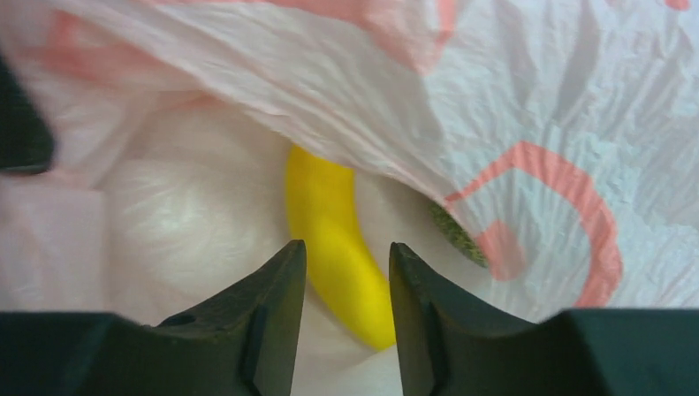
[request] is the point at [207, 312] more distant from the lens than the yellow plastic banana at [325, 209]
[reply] Nope
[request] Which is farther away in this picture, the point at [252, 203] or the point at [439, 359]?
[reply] The point at [252, 203], I'd say.
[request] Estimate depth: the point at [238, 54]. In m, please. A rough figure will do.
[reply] Roughly 0.10 metres.
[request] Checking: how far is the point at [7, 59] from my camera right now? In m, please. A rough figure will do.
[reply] Approximately 0.11 metres.
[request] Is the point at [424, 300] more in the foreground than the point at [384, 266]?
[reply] Yep
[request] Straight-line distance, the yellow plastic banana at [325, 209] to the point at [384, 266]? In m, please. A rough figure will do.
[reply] Around 0.06 metres.
